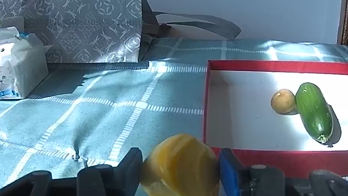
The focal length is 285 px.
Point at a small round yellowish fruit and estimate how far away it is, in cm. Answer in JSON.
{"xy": [283, 101], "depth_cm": 29.6}
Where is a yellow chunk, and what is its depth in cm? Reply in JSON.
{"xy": [182, 180], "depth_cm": 13.2}
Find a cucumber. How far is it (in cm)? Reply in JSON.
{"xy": [314, 111], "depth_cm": 26.2}
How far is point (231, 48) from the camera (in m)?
0.512
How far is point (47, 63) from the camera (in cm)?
46.0
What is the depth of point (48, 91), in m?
0.376
